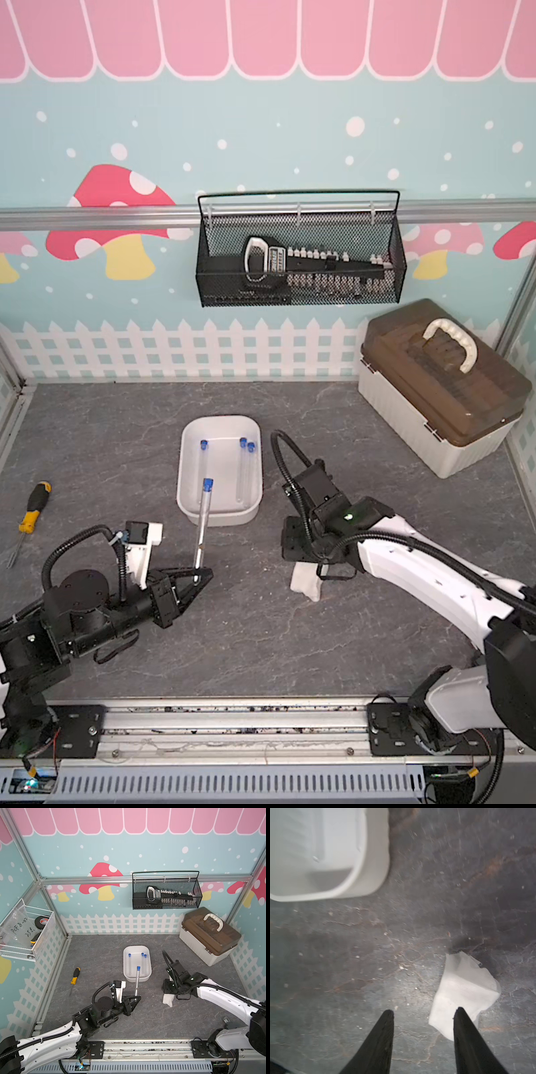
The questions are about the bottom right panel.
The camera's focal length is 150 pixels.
(1) Is the fingertip distance to the wipe at x=463, y=992 shorter than 200 mm? Write 1 for yes and 0 for no.
Solution: 1
